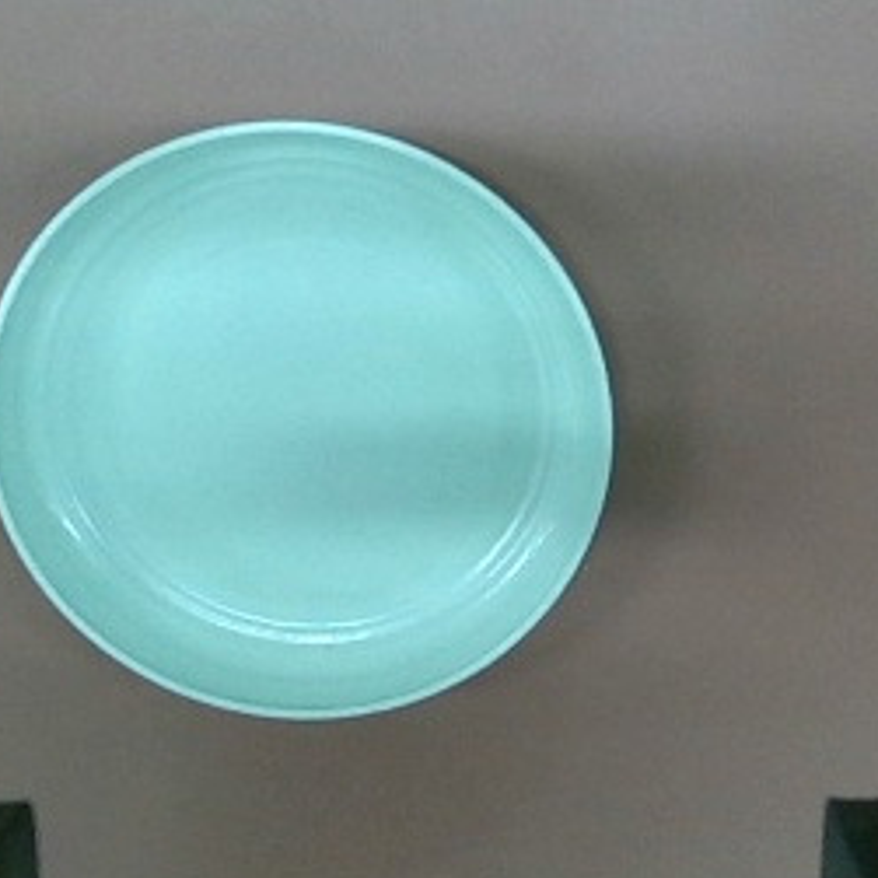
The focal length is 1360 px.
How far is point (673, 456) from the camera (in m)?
0.46
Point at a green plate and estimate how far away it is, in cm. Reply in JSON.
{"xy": [302, 435], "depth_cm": 44.8}
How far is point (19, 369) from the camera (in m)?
0.42
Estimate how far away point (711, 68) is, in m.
0.42
